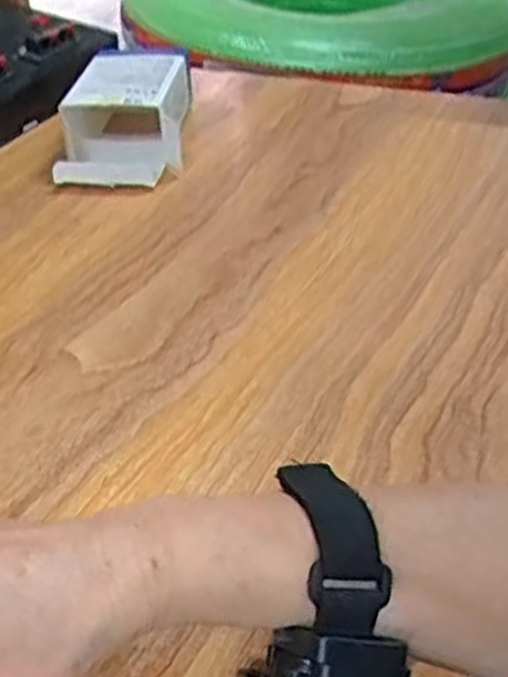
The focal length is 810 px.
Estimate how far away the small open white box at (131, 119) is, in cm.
68.4
